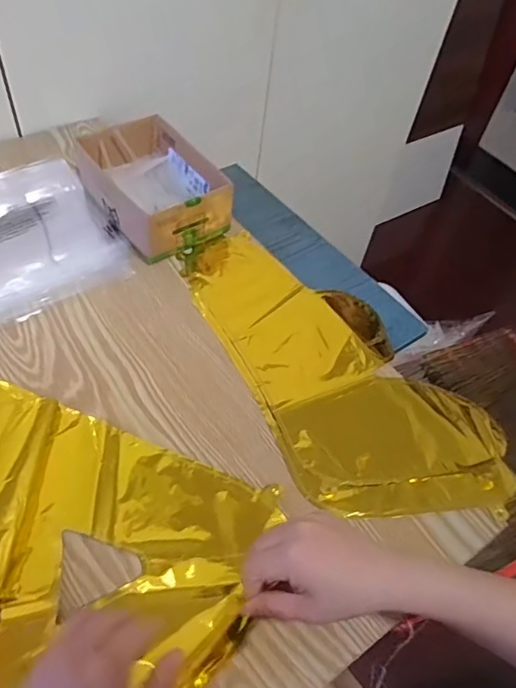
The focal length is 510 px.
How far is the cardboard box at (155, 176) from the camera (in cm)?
64.8
